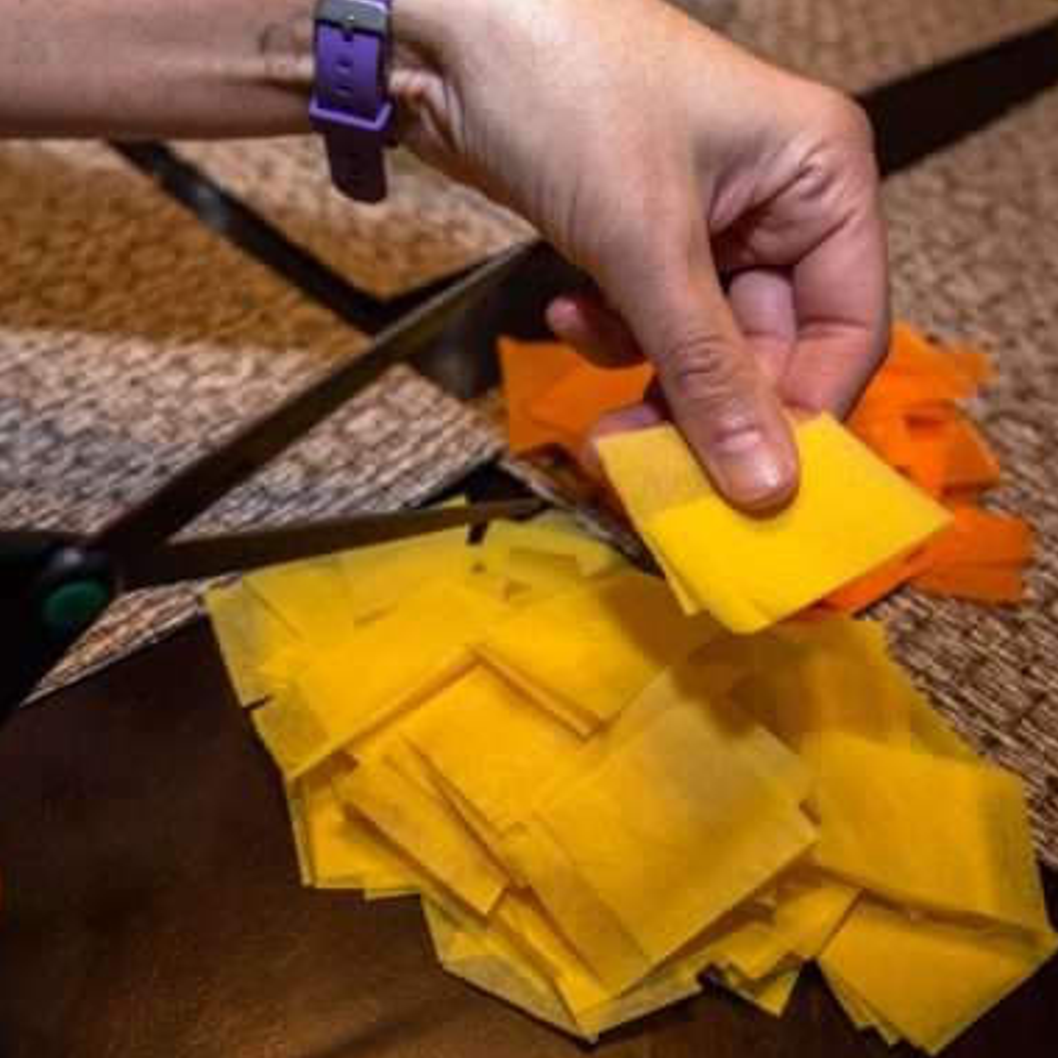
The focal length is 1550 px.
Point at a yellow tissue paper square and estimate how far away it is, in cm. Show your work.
Location: (778, 544)
Endpoints: (636, 519), (945, 524)
Apparent span = √((945 − 636)² + (524 − 519)²) = 309 px
Actual span ≈ 5.5 cm
Distance from the camera = focal length × actual span / apparent span = 1550 × 5.5 / 309 = 27.6 cm
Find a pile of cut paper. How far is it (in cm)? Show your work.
Location: (644, 753)
Endpoints: (218, 636), (1037, 870)
Apparent span = √((1037 − 218)² + (870 − 636)²) = 852 px
Actual span ≈ 15.4 cm
Distance from the camera = focal length × actual span / apparent span = 1550 × 15.4 / 852 = 28.0 cm
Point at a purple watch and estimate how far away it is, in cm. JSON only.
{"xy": [366, 23], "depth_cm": 31.2}
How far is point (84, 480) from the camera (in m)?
0.35
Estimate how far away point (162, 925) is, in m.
0.27
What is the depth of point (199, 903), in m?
0.28
